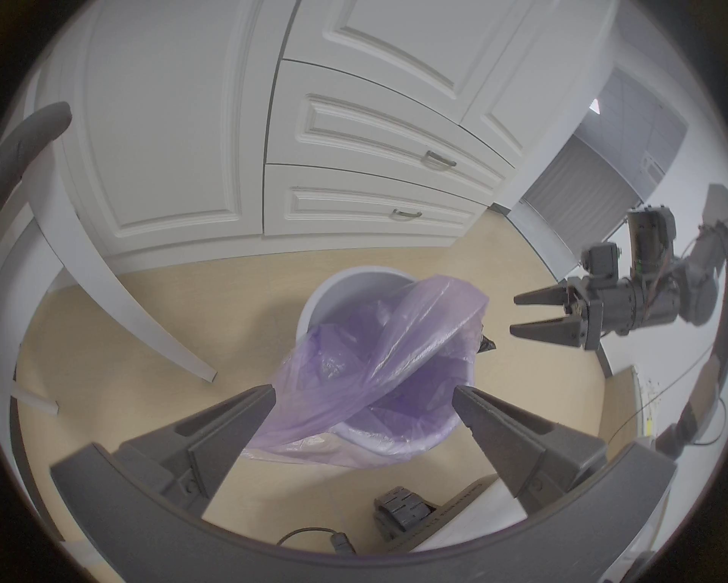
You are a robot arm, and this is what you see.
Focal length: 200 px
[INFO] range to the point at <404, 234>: 0.669m
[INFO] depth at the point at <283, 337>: 0.408m
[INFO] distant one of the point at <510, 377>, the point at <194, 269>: the point at <510, 377>
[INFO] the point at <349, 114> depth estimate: 0.277m
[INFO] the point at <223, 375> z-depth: 0.318m
